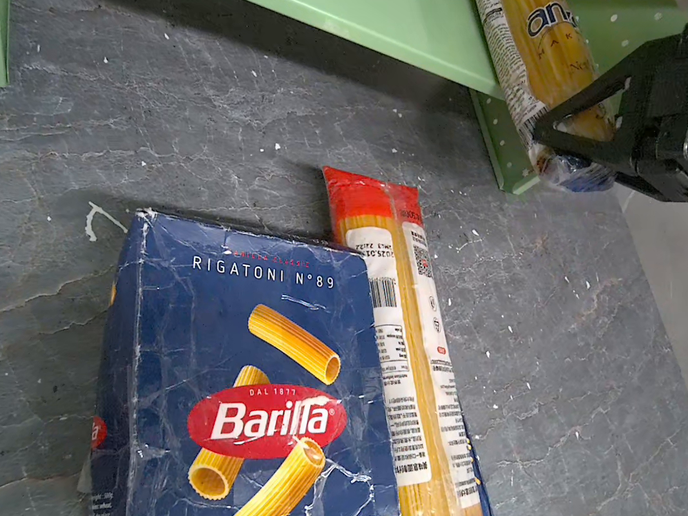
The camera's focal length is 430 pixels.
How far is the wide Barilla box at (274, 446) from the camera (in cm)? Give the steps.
Actual size: about 14.8 cm
Opposite edges: (91, 471), (387, 431)
Apparent size = sqrt((387 - 91)^2 + (471 - 431)^2) = 299 px
Distance from the camera = focal length * actual size / apparent size = 430 * 14.8 / 299 = 21.3 cm
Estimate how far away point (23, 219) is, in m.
0.250
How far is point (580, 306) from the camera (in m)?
0.547
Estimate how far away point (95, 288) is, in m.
0.258
